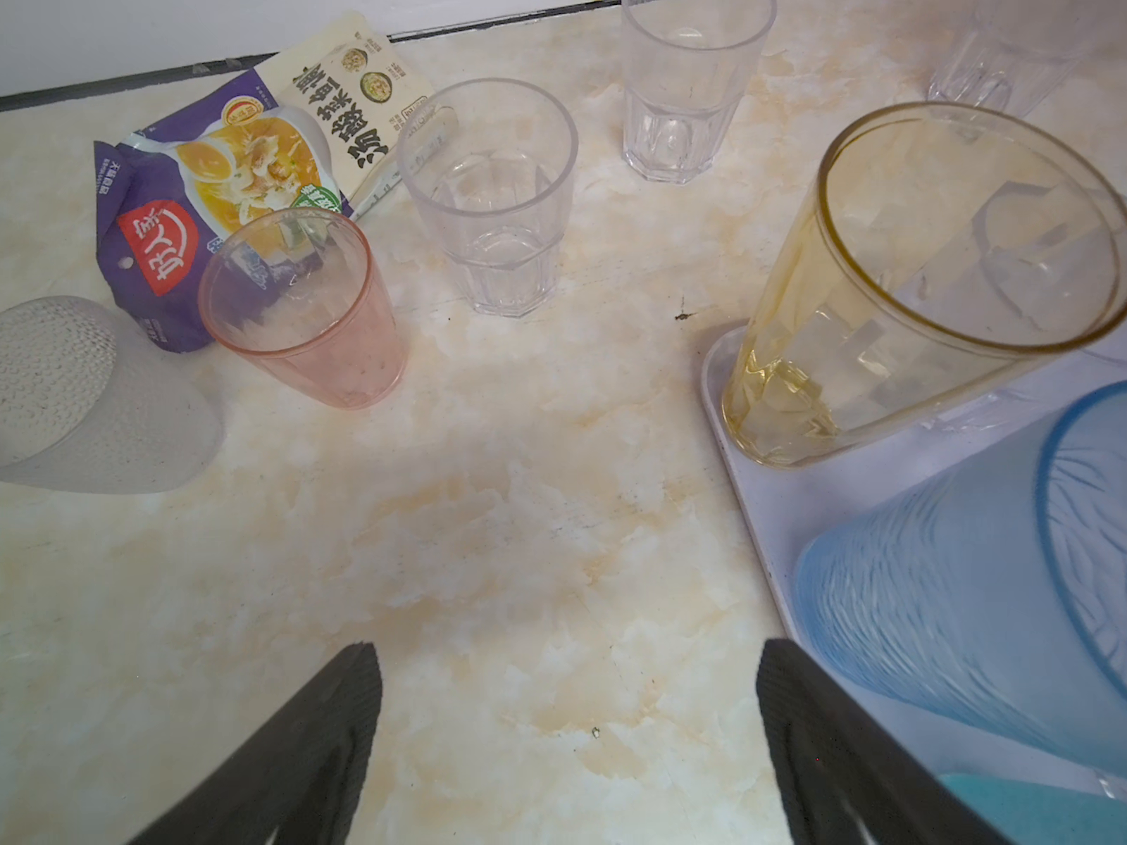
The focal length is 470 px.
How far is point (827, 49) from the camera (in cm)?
37.8
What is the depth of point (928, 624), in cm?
13.3
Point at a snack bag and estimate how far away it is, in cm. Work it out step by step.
Position in the image: (248, 153)
Endpoints: (107, 281), (387, 44)
Size in the image = √((387 - 107)² + (281 - 44)²) = 367 px
True size ≈ 23.3 cm
Distance = focal length × true size / size in the image = 470 × 23.3 / 367 = 29.8 cm
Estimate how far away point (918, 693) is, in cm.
15.3
